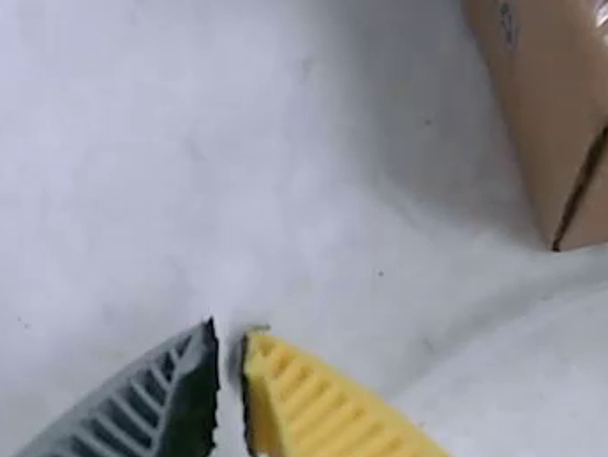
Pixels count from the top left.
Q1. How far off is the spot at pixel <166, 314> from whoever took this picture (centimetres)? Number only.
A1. 16.8

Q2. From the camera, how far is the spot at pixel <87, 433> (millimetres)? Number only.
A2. 102

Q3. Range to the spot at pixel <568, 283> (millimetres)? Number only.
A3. 165

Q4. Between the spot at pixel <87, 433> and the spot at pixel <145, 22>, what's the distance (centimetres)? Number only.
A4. 13.2

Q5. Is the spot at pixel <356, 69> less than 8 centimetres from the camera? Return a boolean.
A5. False

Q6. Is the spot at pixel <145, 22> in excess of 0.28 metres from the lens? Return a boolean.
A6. False

